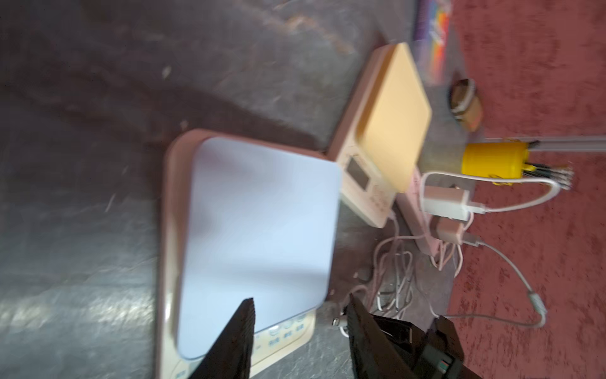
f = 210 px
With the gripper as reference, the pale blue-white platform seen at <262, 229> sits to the left.
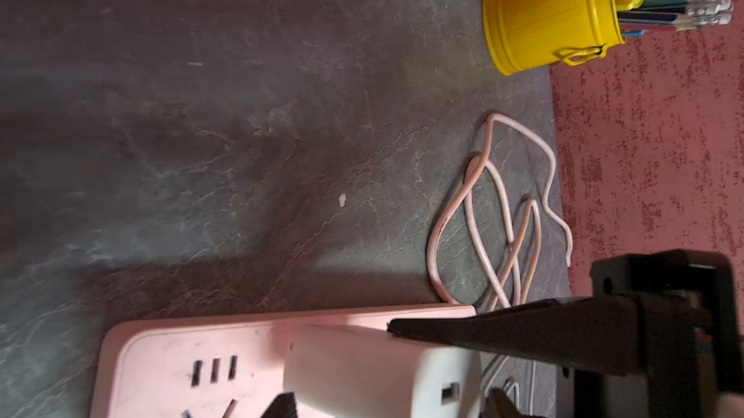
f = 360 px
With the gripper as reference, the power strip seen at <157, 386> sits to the left.
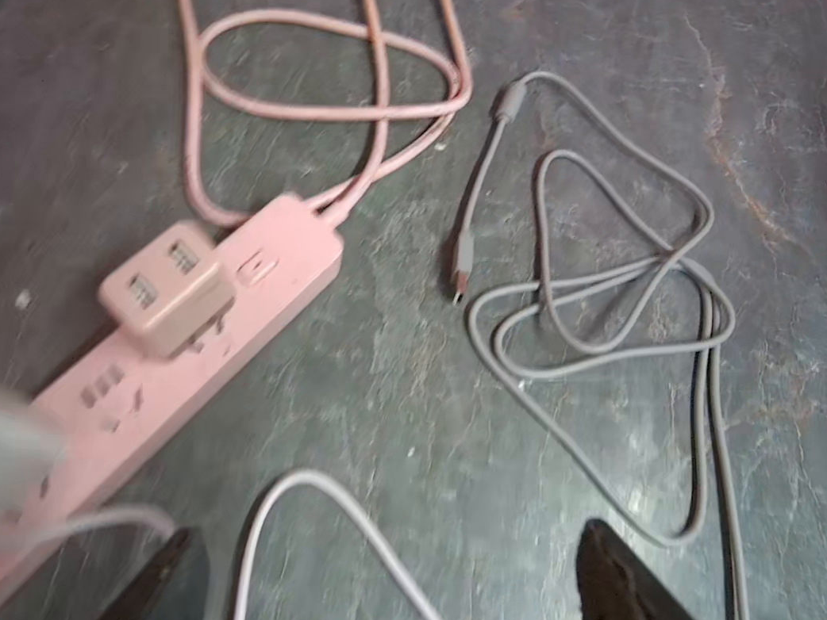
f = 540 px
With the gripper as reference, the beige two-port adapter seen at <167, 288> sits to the left.
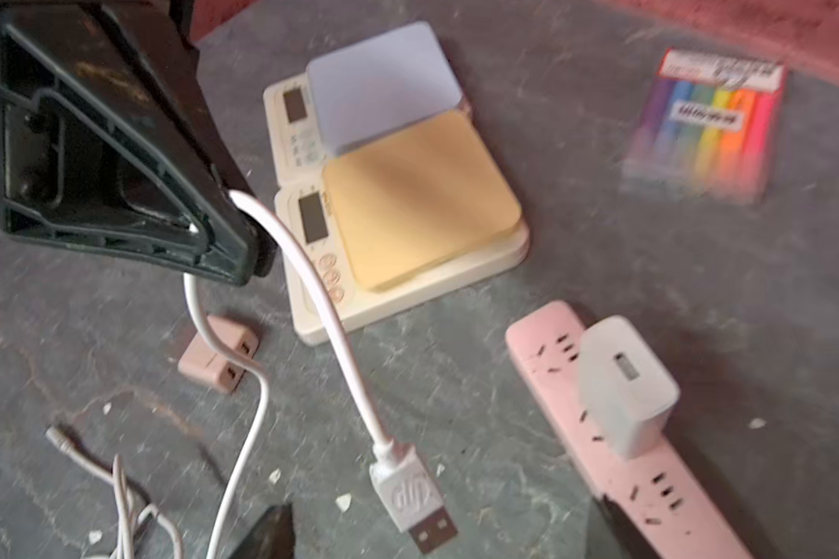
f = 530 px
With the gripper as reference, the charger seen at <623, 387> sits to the right.
